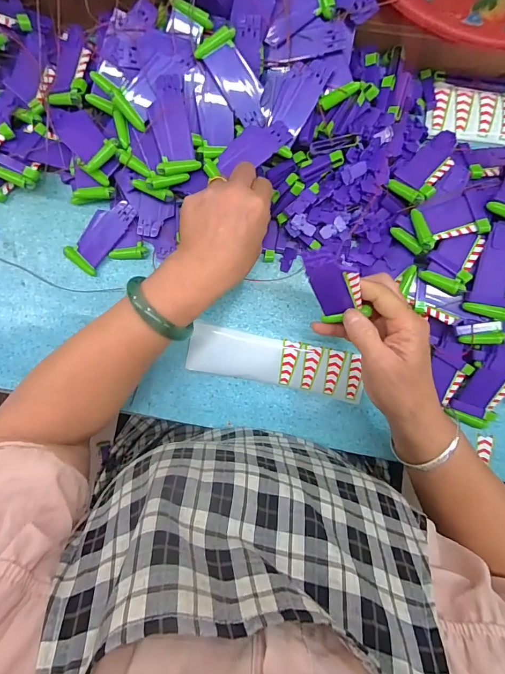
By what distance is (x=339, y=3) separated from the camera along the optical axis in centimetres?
32.5

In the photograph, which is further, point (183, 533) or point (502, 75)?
point (502, 75)

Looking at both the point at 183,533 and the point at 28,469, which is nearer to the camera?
the point at 183,533

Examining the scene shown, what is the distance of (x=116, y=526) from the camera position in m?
0.243

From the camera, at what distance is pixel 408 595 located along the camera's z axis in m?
0.236

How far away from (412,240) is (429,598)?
29.4cm

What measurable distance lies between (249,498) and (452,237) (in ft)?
1.012

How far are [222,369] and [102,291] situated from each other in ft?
0.531

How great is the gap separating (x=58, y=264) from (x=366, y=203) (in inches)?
13.55

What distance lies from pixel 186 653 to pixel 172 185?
36.3 cm

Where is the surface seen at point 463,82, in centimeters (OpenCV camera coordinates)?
(23.3, -28.2, 40.0)

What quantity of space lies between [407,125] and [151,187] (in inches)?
10.85

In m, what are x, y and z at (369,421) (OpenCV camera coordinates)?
(0.128, 0.091, 0.419)

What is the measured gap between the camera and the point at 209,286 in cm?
31.9

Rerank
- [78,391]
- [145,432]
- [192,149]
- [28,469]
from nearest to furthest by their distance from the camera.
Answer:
[28,469], [78,391], [192,149], [145,432]

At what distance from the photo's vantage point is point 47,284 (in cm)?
41.5

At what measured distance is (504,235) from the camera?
1.168ft

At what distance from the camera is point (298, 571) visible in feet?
0.766

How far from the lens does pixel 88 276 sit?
413mm

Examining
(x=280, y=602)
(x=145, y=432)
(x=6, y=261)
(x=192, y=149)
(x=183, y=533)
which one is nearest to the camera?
(x=280, y=602)

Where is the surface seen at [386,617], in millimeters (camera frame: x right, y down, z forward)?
(73, 153, 218)

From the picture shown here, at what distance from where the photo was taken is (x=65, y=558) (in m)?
0.238

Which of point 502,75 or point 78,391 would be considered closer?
point 78,391
